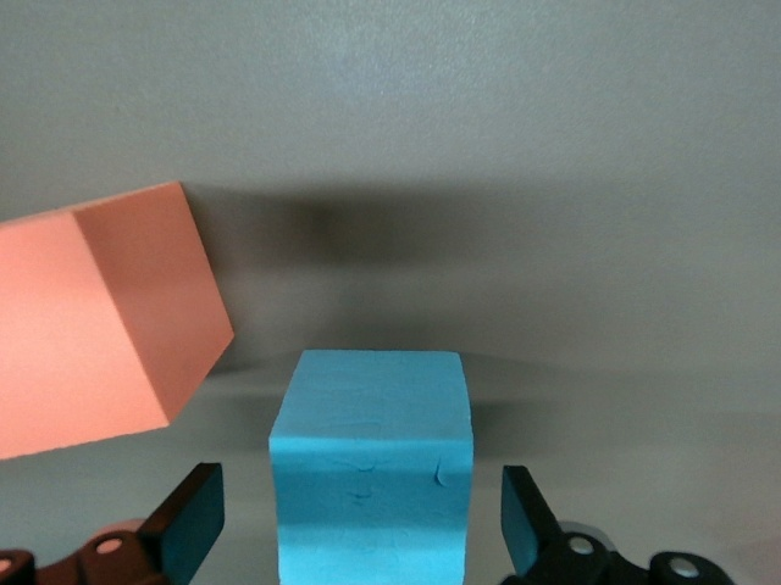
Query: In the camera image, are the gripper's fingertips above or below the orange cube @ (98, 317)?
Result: Below.
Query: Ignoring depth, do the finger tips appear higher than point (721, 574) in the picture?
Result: Yes.
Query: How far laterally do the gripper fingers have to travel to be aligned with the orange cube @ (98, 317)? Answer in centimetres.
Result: Left 6.5 centimetres.
